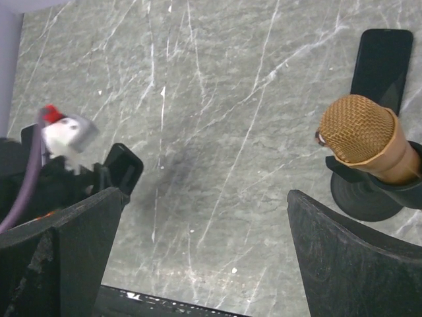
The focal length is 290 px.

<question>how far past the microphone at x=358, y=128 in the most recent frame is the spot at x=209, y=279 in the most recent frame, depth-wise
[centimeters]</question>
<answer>Depth-wise, the spot at x=209, y=279 in the most recent frame exceeds the microphone at x=358, y=128 in the most recent frame by 34.2 cm.</answer>
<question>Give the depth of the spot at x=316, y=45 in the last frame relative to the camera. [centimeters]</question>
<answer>The distance from the camera to the spot at x=316, y=45 in the last frame is 50.9 cm.</answer>
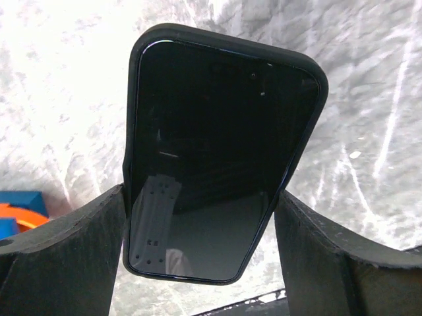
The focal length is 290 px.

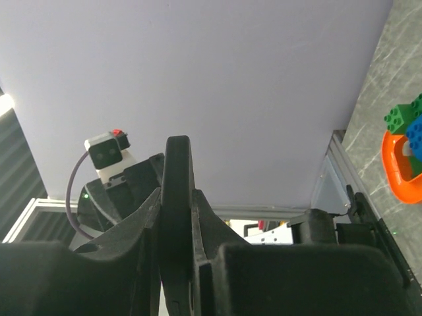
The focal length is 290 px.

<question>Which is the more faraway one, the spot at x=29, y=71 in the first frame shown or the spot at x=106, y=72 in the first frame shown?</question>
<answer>Measured from the camera, the farther of the spot at x=29, y=71 in the first frame shown and the spot at x=106, y=72 in the first frame shown is the spot at x=29, y=71 in the first frame shown.</answer>
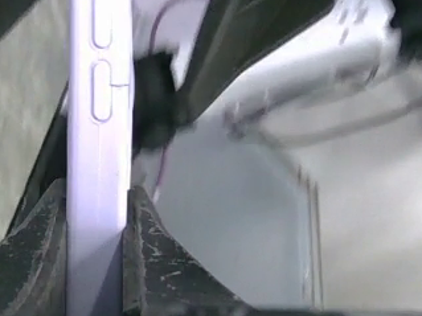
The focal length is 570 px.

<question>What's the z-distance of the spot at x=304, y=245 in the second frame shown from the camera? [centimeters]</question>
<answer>Relative to the camera, the spot at x=304, y=245 in the second frame shown sits at a depth of 9.6 cm.</answer>
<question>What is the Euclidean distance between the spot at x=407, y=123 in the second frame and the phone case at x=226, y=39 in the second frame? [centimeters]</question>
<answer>Taking depth into account, the spot at x=407, y=123 in the second frame and the phone case at x=226, y=39 in the second frame are 21.0 cm apart.</answer>
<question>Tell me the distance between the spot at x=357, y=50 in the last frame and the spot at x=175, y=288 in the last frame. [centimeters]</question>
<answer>Measured point to point, the spot at x=357, y=50 in the last frame and the spot at x=175, y=288 in the last frame are 46.6 cm apart.</answer>
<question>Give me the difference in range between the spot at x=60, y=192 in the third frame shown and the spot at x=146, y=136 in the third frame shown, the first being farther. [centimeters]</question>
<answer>The spot at x=60, y=192 in the third frame shown sits deeper in the scene than the spot at x=146, y=136 in the third frame shown, by 15.5 cm.</answer>
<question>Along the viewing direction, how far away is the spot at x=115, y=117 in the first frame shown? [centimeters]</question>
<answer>The estimated depth of the spot at x=115, y=117 in the first frame shown from the camera is 65.8 cm.</answer>
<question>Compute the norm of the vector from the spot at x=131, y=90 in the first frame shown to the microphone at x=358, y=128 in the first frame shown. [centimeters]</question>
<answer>The estimated distance from the microphone at x=358, y=128 in the first frame shown to the spot at x=131, y=90 in the first frame shown is 55.9 cm.</answer>
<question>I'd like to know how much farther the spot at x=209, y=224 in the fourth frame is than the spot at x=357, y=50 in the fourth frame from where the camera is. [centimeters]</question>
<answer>From the camera, the spot at x=209, y=224 in the fourth frame is more distant than the spot at x=357, y=50 in the fourth frame by 27.0 cm.</answer>
